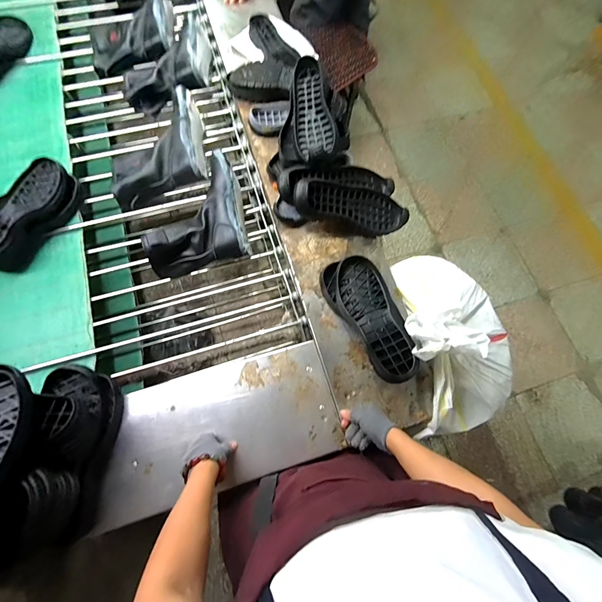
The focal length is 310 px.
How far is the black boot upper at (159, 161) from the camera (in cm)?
84.1
